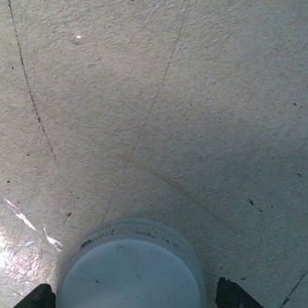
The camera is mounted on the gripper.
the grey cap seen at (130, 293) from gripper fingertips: 1.2 centimeters.
